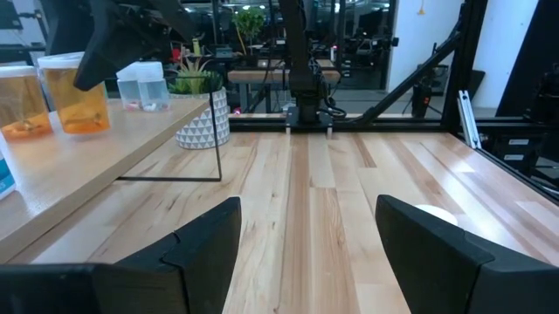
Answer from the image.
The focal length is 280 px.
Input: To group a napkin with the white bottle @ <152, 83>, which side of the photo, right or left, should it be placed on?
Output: left
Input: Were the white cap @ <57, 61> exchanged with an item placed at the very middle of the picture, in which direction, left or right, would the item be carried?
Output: left
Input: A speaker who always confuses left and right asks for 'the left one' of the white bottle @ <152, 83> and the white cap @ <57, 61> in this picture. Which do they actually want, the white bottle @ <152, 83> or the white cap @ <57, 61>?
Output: the white bottle
